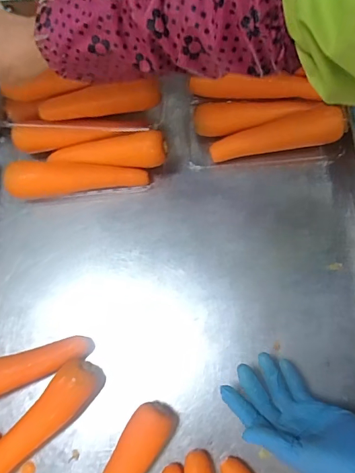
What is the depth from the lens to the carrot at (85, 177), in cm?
56.7
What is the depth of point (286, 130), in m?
0.553
